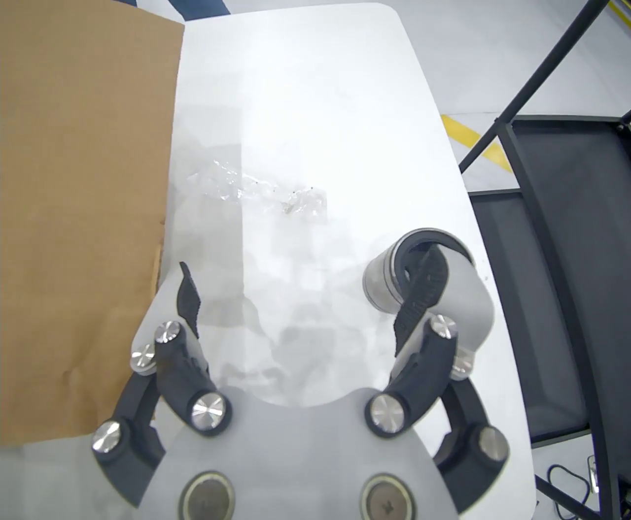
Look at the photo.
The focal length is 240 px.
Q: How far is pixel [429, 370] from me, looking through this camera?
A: about 6.6 cm
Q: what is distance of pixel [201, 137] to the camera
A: about 24.5 cm
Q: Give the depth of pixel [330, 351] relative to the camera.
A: about 19.0 cm
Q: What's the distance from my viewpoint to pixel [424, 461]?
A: about 5.0 cm
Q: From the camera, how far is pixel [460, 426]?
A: about 6.8 cm
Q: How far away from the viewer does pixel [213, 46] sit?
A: about 28.2 cm
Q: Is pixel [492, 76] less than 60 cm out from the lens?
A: no
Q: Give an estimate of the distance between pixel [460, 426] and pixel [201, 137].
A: about 29.5 cm
